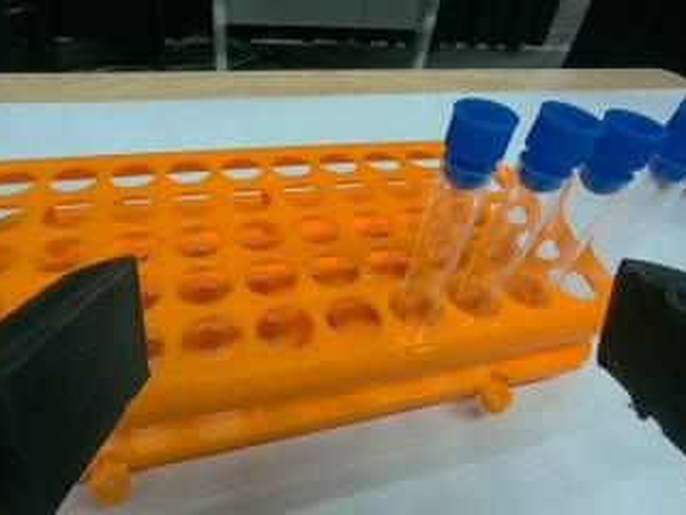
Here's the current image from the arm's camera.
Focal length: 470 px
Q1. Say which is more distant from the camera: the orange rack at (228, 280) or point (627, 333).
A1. The orange rack at (228, 280).

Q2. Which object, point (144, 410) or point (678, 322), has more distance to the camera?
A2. Point (144, 410).

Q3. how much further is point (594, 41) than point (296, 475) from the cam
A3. 121.6 centimetres.

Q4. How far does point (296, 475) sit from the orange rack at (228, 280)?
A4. 7.1 centimetres.

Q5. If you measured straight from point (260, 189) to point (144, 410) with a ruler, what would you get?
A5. 10.1 centimetres.

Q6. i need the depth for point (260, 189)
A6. 19.5 centimetres.

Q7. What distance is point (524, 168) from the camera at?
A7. 12.8 centimetres.

